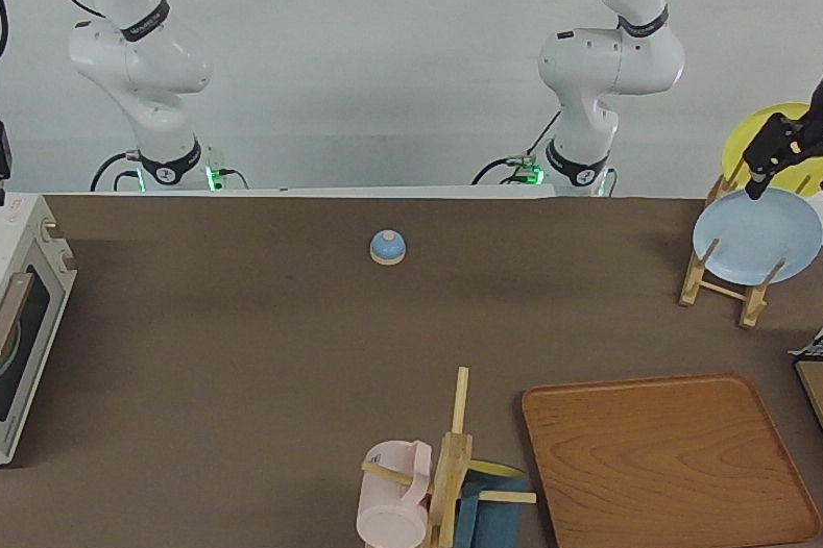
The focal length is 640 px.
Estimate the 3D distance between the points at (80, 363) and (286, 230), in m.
0.42
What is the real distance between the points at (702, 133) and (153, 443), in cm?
180.3
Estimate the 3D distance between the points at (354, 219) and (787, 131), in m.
0.72
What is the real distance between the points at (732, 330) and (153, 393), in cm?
95.0
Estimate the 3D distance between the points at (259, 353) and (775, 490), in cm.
79.0
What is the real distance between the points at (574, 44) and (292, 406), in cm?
77.9
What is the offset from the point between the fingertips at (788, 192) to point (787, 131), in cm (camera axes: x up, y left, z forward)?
4.2, 6.1, -9.2
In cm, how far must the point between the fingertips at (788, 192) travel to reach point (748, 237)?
35.8
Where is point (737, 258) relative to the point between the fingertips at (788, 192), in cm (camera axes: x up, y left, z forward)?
-4.2, -14.4, 35.4
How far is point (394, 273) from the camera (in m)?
1.14
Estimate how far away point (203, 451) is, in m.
0.94
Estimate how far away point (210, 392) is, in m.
0.99
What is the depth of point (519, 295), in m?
1.11
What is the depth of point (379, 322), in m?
1.07
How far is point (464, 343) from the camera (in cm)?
105.4
